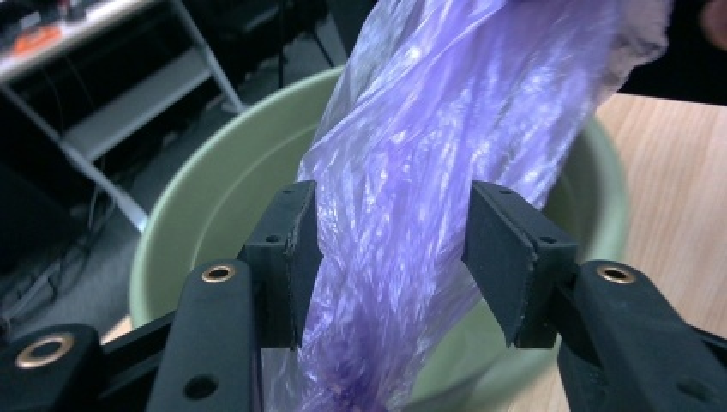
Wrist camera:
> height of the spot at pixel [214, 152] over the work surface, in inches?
~8.4 inches
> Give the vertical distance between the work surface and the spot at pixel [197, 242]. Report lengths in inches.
~7.4 inches
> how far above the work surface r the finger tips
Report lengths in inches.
~9.4 inches
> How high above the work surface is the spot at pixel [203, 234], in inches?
~7.4 inches
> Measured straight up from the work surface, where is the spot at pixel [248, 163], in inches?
~7.6 inches
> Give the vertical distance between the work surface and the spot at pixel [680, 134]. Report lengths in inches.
~0.0 inches
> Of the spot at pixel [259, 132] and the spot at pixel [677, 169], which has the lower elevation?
The spot at pixel [677, 169]
